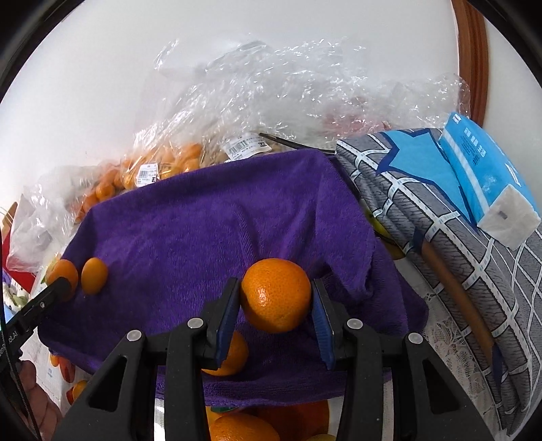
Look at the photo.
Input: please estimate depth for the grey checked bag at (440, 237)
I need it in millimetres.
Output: It's about 103 millimetres away.
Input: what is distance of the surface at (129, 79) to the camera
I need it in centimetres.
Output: 23.1 centimetres or so.
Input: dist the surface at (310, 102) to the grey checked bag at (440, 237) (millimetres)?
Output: It's about 258 millimetres.
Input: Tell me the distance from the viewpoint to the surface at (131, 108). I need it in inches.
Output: I'd estimate 10.7 inches.
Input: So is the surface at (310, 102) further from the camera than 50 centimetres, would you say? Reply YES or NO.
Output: NO
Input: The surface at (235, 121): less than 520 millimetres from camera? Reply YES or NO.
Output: YES
